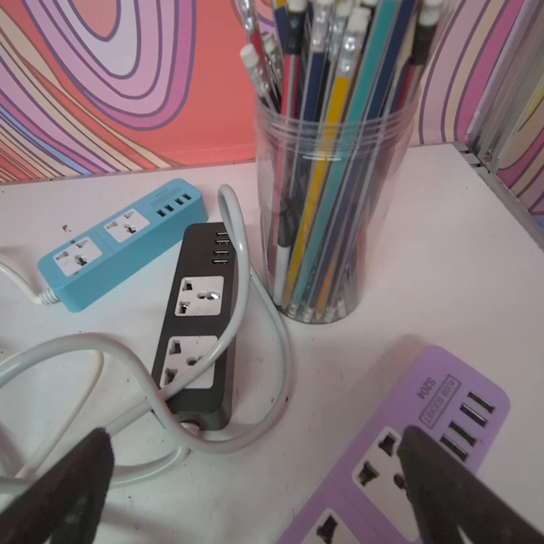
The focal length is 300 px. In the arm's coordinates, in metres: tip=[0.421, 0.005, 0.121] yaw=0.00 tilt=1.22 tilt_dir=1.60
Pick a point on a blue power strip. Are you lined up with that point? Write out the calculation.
Blue power strip: at (103, 255)
Spot straight below the gripper: (265, 505)
Error right in the image ~ -0.141 m
Error up in the image ~ 0.165 m
Image right, in the arm's axes = (cos(yaw), sin(yaw)) = (cos(0.00), sin(0.00)) = (1.000, 0.000)
Image up, in the arm's axes = (-sin(yaw), cos(yaw)) = (0.000, 1.000)
Move = error right * image right + error up * image up = -0.141 * (1.000, 0.000) + 0.165 * (0.000, 1.000) = (-0.141, 0.165) m
Goal = tip + move = (0.421, 0.005) + (-0.141, 0.165) = (0.280, 0.170) m
Length of the move = sqrt((-0.141)**2 + 0.165**2) = 0.217 m
Lined up (within 0.02 m)? 0.217 >= 0.02, so no
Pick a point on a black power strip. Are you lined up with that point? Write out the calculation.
Black power strip: at (206, 278)
Spot straight below the gripper: (265, 505)
Error right in the image ~ -0.044 m
Error up in the image ~ 0.133 m
Image right, in the arm's axes = (cos(yaw), sin(yaw)) = (cos(0.00), sin(0.00)) = (1.000, 0.000)
Image up, in the arm's axes = (-sin(yaw), cos(yaw)) = (0.000, 1.000)
Move = error right * image right + error up * image up = -0.044 * (1.000, 0.000) + 0.133 * (0.000, 1.000) = (-0.044, 0.133) m
Goal = tip + move = (0.421, 0.005) + (-0.044, 0.133) = (0.377, 0.138) m
Length of the move = sqrt((-0.044)**2 + 0.133**2) = 0.140 m
Lined up (within 0.02 m)? 0.140 >= 0.02, so no
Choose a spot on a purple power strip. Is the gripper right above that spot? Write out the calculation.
Purple power strip: at (444, 399)
Spot straight below the gripper: (265, 505)
Error right in the image ~ 0.103 m
Error up in the image ~ 0.041 m
Image right, in the arm's axes = (cos(yaw), sin(yaw)) = (cos(0.00), sin(0.00)) = (1.000, 0.000)
Image up, in the arm's axes = (-sin(yaw), cos(yaw)) = (0.000, 1.000)
Move = error right * image right + error up * image up = 0.103 * (1.000, 0.000) + 0.041 * (0.000, 1.000) = (0.103, 0.041) m
Goal = tip + move = (0.421, 0.005) + (0.103, 0.041) = (0.524, 0.046) m
Length of the move = sqrt(0.103**2 + 0.041**2) = 0.111 m
Lined up (within 0.02 m)? 0.111 >= 0.02, so no
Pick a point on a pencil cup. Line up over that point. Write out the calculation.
Pencil cup: at (327, 168)
Spot straight below the gripper: (265, 505)
Error right in the image ~ 0.036 m
Error up in the image ~ 0.107 m
Image right, in the arm's axes = (cos(yaw), sin(yaw)) = (cos(0.00), sin(0.00)) = (1.000, 0.000)
Image up, in the arm's axes = (-sin(yaw), cos(yaw)) = (0.000, 1.000)
Move = error right * image right + error up * image up = 0.036 * (1.000, 0.000) + 0.107 * (0.000, 1.000) = (0.036, 0.107) m
Goal = tip + move = (0.421, 0.005) + (0.036, 0.107) = (0.457, 0.112) m
Length of the move = sqrt(0.036**2 + 0.107**2) = 0.113 m
Lined up to begin with (within 0.02 m)? 0.113 >= 0.02, so no
